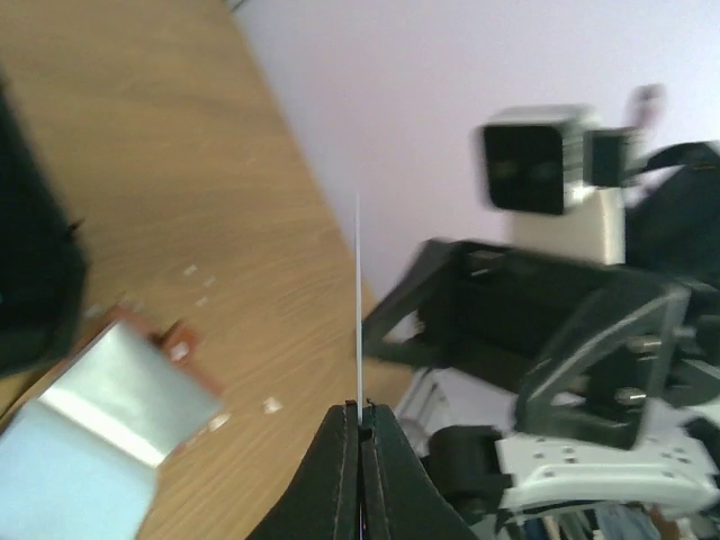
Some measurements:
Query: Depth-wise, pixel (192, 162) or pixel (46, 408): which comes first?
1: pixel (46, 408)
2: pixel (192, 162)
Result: 1: pixel (46, 408)
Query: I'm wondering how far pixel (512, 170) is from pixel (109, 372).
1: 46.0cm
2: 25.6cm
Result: 2: 25.6cm
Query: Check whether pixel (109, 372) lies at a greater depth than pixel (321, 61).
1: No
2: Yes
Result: 1: No
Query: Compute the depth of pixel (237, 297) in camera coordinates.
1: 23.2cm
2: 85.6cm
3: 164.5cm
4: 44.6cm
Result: 4: 44.6cm
